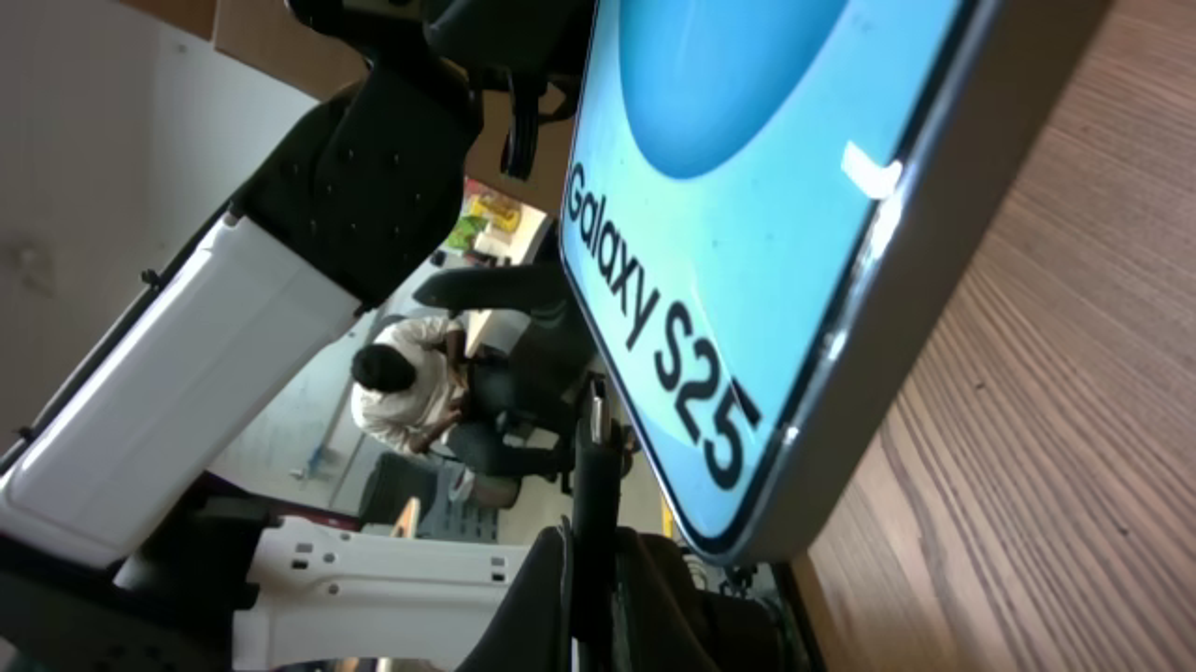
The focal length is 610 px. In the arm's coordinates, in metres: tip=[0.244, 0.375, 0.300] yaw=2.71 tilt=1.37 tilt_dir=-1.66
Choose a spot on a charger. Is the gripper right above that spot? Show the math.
Charger: at (595, 493)
Going straight down, the gripper lands: right of the picture
Gap right in the picture: about 0.013 m (as if seen from straight overhead; perspective puts the point's pixel left of the landing spot)
Gap up in the picture: about 0.004 m
Picture right, in the arm's axes = (cos(yaw), sin(yaw)) = (cos(2.71), sin(2.71)) = (-0.908, 0.418)
Picture up, in the arm's axes = (-sin(yaw), cos(yaw)) = (-0.418, -0.908)
Move = gap right * picture right + gap up * picture up = 0.013 * (-0.908, 0.418) + 0.004 * (-0.418, -0.908) = (-0.013, 0.002) m
Target = tip + move = (0.244, 0.375) + (-0.013, 0.002) = (0.231, 0.377) m
Length of the move = sqrt((-0.013)^2 + 0.002^2) = 0.013 m
Lined up (within 0.02 m)? 0.013 < 0.02, so yes
